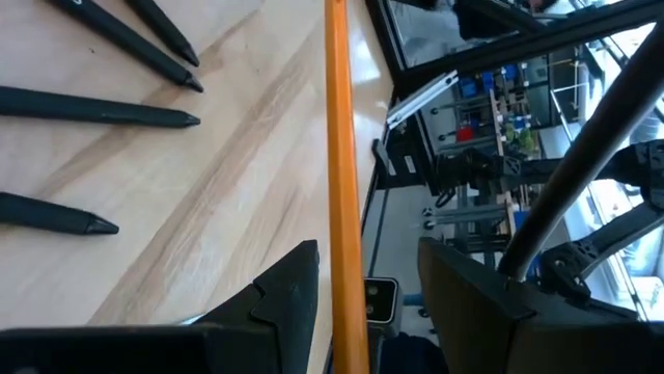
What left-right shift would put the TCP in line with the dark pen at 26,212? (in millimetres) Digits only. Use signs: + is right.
-117

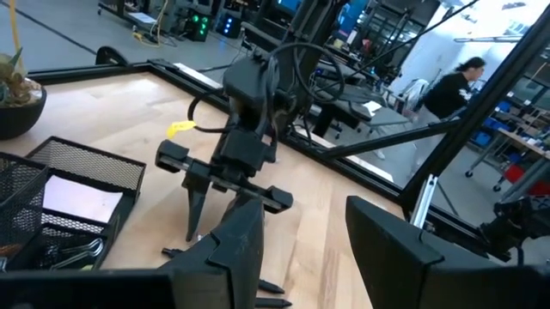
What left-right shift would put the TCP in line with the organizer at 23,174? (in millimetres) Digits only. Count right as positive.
-205

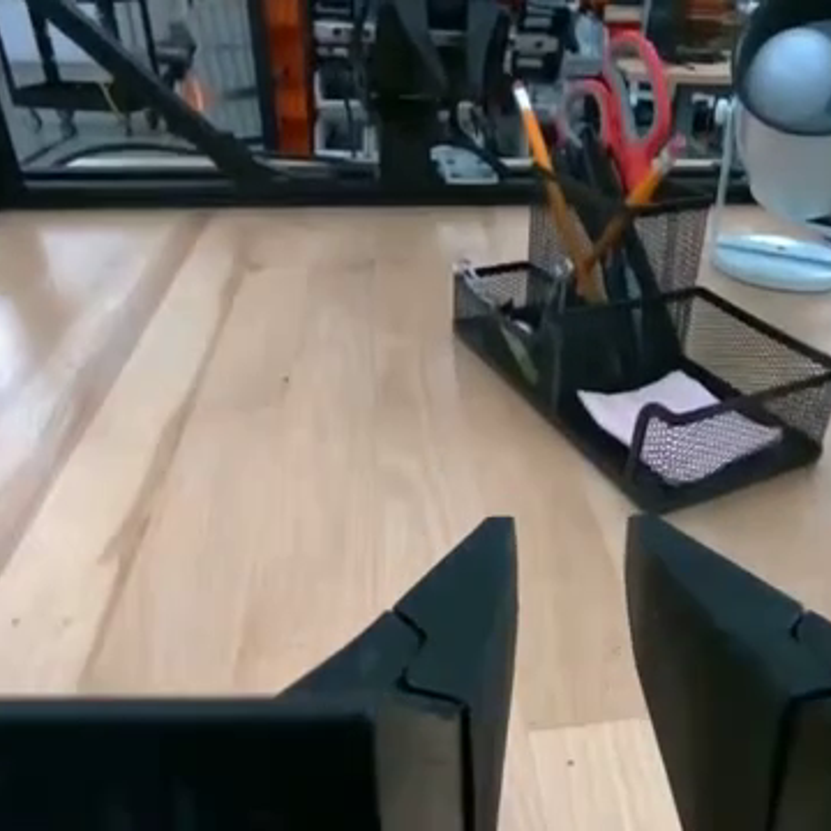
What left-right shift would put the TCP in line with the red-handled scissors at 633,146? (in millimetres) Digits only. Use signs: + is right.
66

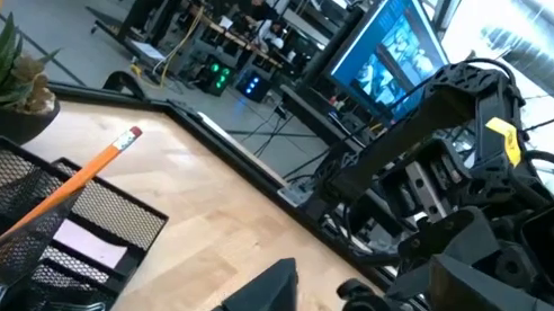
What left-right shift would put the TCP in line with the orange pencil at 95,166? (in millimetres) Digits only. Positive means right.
-156

